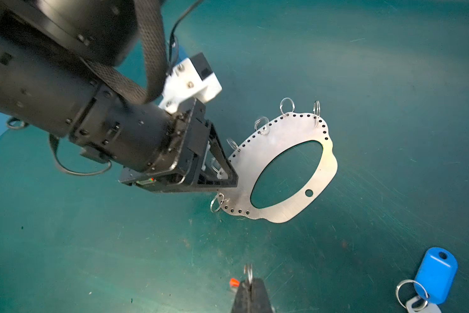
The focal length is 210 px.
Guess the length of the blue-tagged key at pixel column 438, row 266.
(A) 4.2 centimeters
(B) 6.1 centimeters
A
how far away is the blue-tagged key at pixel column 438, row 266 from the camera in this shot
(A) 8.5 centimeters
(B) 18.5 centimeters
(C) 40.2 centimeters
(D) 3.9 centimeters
B
